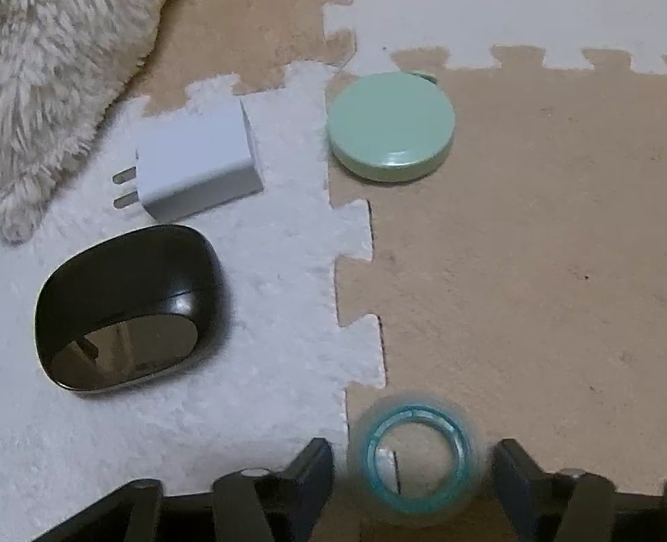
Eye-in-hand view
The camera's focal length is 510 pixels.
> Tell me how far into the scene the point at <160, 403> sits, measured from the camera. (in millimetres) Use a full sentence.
The photo places the point at <160, 403> at a depth of 180 mm.
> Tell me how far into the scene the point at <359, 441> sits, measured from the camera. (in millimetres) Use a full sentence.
The photo places the point at <359, 441> at a depth of 163 mm.
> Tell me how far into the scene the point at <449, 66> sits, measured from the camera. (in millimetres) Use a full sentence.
The photo places the point at <449, 66> at a depth of 218 mm.
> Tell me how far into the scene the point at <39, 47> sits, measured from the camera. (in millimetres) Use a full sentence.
The photo places the point at <39, 47> at a depth of 177 mm.
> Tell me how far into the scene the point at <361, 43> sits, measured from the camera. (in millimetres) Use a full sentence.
The photo places the point at <361, 43> at a depth of 229 mm.
